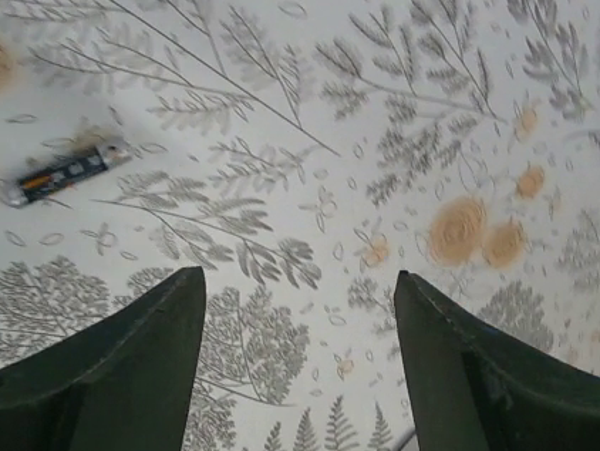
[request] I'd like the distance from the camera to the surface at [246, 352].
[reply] About 26.5 centimeters
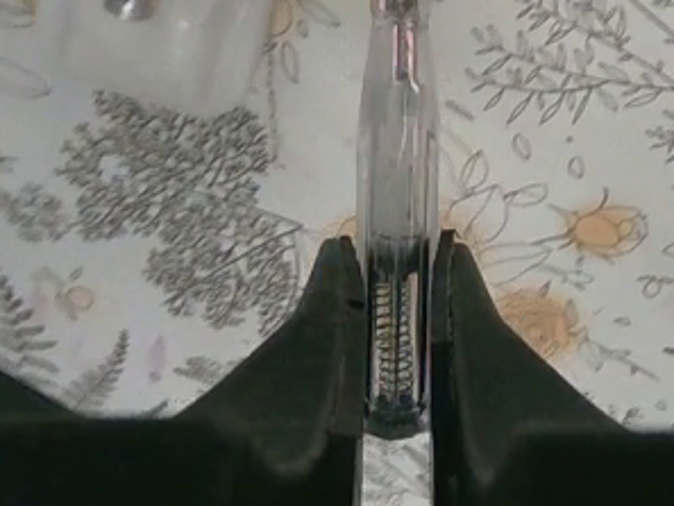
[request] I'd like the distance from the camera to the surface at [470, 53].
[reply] About 20.6 centimeters
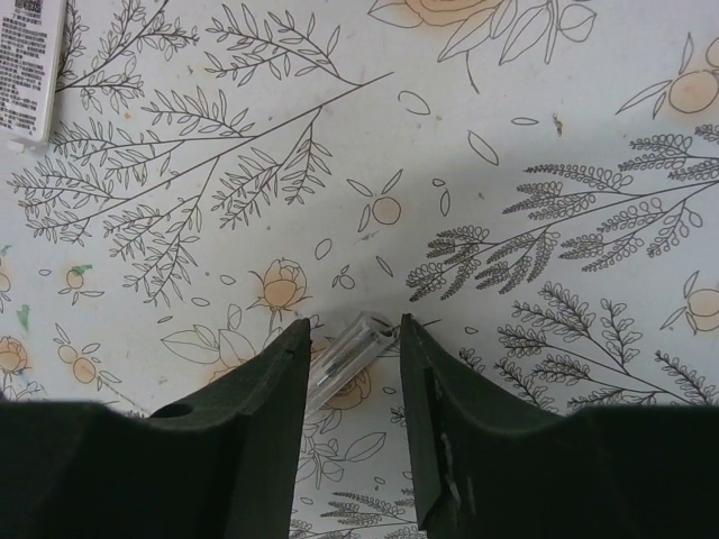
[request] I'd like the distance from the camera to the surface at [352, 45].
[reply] About 13.2 centimeters
